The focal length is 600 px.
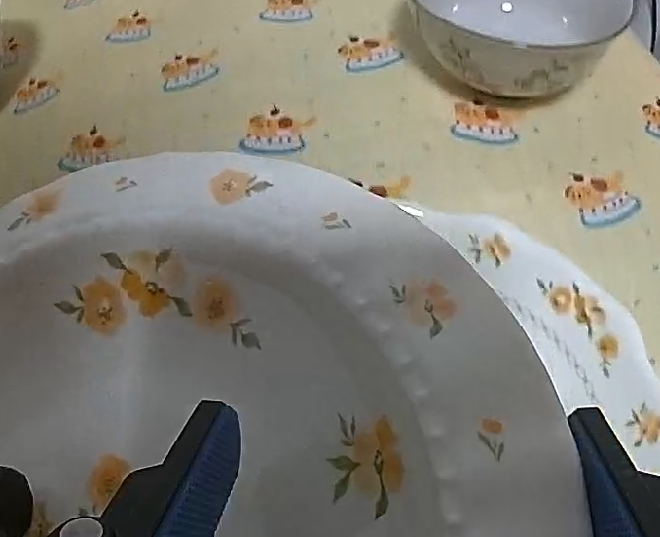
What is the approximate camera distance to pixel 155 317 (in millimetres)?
158

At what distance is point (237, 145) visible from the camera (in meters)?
0.33

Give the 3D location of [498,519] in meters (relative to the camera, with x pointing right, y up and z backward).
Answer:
(0.028, -0.043, -0.094)

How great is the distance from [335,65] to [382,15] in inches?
2.30

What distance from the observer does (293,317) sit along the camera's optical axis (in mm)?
139

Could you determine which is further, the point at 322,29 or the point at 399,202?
the point at 322,29

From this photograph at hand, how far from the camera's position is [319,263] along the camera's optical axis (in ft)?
0.44

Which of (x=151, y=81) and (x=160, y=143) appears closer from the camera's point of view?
(x=160, y=143)

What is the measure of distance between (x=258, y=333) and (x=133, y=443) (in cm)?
5.0

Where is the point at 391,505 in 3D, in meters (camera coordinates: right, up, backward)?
(0.012, -0.048, -0.114)

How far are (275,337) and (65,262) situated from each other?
0.210 ft

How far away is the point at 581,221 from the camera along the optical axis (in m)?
0.28

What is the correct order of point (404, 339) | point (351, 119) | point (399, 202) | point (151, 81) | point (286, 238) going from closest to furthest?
point (404, 339) < point (286, 238) < point (399, 202) < point (351, 119) < point (151, 81)

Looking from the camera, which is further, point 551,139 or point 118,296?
point 551,139

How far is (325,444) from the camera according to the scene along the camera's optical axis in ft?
0.43

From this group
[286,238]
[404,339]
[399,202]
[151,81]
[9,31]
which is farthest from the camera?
[9,31]

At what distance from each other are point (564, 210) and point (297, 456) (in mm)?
205

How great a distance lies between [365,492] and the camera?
0.401 feet

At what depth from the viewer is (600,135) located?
0.30 m

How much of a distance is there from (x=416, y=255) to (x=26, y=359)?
4.49 inches

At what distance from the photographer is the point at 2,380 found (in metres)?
0.15

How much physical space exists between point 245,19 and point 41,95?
0.15m

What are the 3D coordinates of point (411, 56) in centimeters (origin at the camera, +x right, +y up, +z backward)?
(4.8, 12.9, -34.7)
